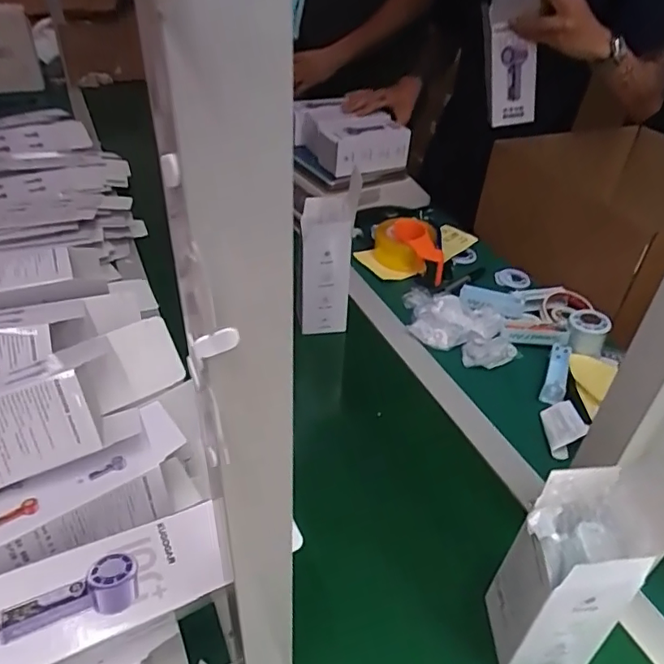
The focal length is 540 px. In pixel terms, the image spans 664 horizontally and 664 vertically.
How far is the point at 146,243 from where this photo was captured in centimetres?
104.6

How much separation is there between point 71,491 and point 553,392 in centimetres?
57.8

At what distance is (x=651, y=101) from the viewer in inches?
37.34

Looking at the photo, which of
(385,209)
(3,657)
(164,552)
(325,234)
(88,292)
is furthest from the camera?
(385,209)

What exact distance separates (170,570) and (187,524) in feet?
0.126

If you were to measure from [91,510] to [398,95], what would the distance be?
91.7 cm

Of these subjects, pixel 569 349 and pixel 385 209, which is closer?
pixel 569 349

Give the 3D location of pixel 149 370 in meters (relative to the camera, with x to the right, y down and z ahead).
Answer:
(-0.174, 0.037, 0.519)

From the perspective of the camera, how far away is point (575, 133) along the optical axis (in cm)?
112.4

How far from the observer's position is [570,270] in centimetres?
138.9

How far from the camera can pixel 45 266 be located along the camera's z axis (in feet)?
1.906

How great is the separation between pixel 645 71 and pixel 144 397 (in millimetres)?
930

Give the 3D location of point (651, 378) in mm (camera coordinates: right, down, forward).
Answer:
(250, 37, 426)

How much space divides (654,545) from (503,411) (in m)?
0.373

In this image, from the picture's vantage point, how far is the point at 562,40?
2.684ft

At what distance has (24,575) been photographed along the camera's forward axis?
38.1cm

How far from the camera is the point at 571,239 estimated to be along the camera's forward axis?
133.8cm

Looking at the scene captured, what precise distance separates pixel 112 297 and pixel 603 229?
116.2 centimetres

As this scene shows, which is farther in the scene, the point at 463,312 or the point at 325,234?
the point at 463,312

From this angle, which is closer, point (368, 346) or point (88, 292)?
point (88, 292)

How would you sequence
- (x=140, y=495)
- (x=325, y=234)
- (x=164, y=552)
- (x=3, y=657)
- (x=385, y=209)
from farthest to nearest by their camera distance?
(x=385, y=209) → (x=325, y=234) → (x=140, y=495) → (x=164, y=552) → (x=3, y=657)

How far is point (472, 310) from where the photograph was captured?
2.804 ft

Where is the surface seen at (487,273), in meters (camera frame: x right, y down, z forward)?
(0.281, -0.107, 0.985)
